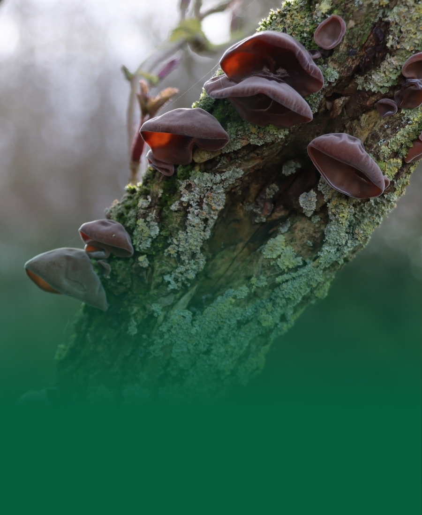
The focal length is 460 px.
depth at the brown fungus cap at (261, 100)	21.8 cm
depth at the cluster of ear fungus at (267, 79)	21.4 cm
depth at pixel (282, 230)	25.1 cm
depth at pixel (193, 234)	25.2 cm
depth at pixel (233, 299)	26.0 cm
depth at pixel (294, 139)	23.7 cm
